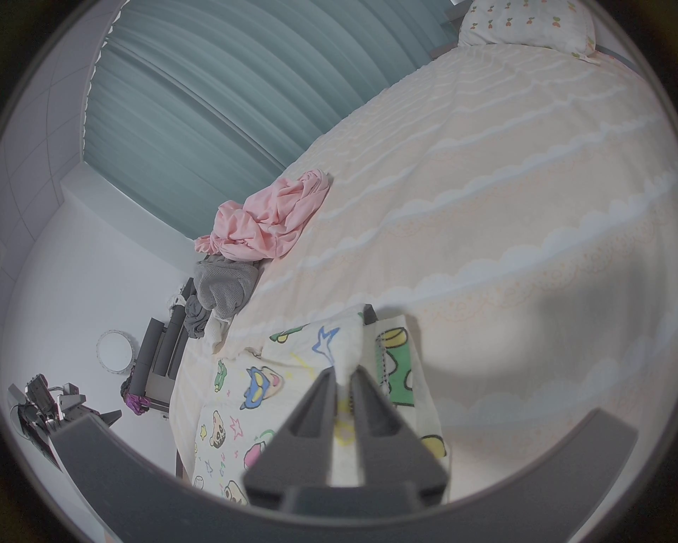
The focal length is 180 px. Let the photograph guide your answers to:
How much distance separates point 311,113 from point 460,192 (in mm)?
1347

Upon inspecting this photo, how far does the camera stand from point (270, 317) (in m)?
0.239

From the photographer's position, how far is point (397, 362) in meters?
0.092

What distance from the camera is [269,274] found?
1.046 feet

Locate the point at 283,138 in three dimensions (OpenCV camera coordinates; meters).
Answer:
(-0.408, -0.977, 1.123)

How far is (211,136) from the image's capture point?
1.033 metres

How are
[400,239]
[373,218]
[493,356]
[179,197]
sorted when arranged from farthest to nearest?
[179,197]
[373,218]
[400,239]
[493,356]

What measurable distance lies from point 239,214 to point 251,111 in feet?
4.081

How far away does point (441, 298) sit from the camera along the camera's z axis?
0.346 feet

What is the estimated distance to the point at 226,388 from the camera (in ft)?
0.494

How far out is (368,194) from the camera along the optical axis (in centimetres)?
22.0

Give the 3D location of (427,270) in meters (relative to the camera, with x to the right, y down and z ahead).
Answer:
(0.062, -0.001, 0.121)

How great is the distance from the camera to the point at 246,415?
0.113 meters

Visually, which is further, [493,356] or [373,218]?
[373,218]

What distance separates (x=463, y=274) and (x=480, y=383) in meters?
0.064

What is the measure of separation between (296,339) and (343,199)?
0.705ft

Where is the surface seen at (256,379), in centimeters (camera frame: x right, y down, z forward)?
(-6.4, 8.4, 12.3)

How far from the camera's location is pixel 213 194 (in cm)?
147.4

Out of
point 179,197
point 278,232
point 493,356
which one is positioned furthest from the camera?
point 179,197

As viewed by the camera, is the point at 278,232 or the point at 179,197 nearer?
the point at 278,232

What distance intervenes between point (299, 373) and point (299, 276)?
14.8 cm

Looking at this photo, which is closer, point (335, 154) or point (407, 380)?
point (407, 380)

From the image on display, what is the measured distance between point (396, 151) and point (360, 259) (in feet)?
0.607
